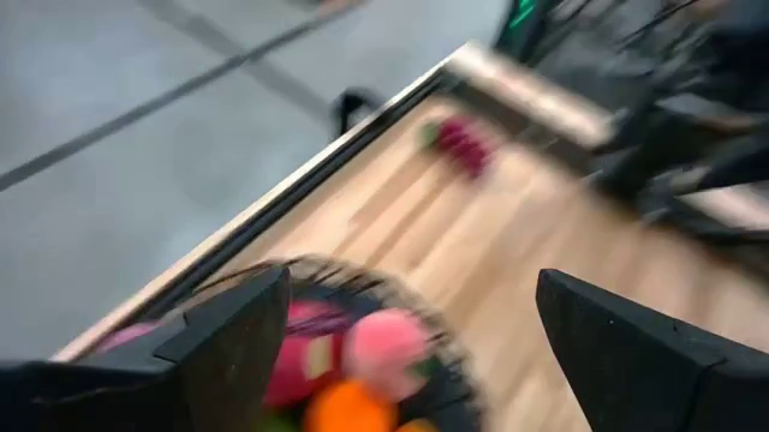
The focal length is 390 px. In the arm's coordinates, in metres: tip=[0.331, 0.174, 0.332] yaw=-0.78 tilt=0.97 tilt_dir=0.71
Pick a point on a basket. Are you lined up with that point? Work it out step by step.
Basket: at (454, 387)
Spot straight below the gripper: below the picture
Error right in the picture ≈ 0.104 m
Error up in the picture ≈ 0.047 m
Picture right, in the arm's axes = (cos(yaw), sin(yaw)) = (cos(-0.78), sin(-0.78)) = (0.711, -0.703)
Picture up, in the arm's axes = (-sin(yaw), cos(yaw)) = (0.703, 0.711)
Move = error right × picture right + error up × picture up = 0.104 × (0.711, -0.703) + 0.047 × (0.703, 0.711) = (0.107, -0.040) m
Goal = tip + move = (0.331, 0.174) + (0.107, -0.040) = (0.438, 0.134) m
Distance to move = √(0.107² + (-0.040)²) = 0.114 m
Lined up (within 0.02 m)? 0.114 ≥ 0.02, so no
